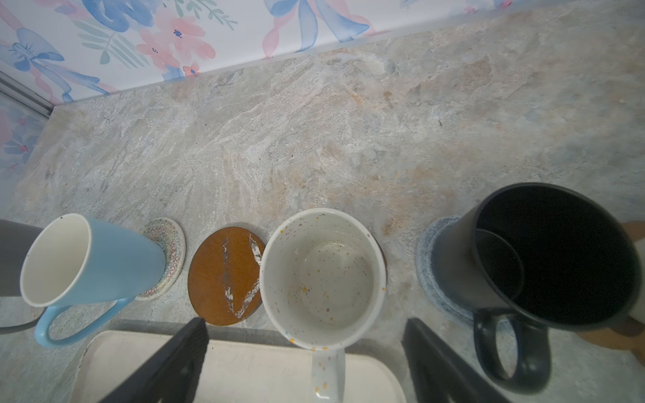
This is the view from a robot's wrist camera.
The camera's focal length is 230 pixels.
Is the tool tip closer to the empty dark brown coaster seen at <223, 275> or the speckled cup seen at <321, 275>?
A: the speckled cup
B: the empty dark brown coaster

A

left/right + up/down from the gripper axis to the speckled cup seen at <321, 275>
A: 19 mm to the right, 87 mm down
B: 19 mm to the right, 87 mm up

A

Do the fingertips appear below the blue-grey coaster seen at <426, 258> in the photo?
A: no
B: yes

B

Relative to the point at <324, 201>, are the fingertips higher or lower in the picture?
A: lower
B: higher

A

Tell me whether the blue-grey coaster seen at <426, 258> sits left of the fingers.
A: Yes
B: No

B

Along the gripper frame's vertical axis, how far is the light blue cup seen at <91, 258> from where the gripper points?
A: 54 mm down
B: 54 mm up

A

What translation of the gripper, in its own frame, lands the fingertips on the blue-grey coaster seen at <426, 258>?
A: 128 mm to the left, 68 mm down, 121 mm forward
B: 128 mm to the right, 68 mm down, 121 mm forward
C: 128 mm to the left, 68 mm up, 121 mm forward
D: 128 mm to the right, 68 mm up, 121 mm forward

B

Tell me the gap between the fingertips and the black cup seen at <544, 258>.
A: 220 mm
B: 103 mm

A

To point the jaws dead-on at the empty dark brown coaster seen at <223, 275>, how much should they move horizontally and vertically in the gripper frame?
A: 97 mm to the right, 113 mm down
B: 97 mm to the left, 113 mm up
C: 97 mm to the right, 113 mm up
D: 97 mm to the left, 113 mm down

D

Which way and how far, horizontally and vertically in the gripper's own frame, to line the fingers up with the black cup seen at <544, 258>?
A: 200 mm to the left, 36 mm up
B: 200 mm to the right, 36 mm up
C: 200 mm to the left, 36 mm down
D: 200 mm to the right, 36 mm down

D

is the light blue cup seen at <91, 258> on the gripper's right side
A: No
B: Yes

A

